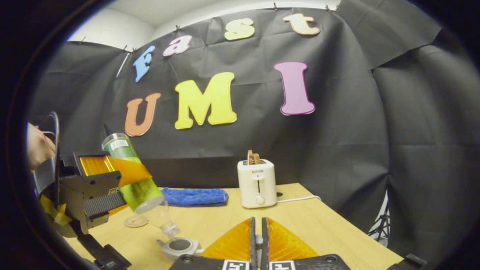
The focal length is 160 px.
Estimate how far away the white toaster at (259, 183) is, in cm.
54.7
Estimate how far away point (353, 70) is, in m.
0.610
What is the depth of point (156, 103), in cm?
77.9
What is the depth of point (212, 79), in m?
0.765
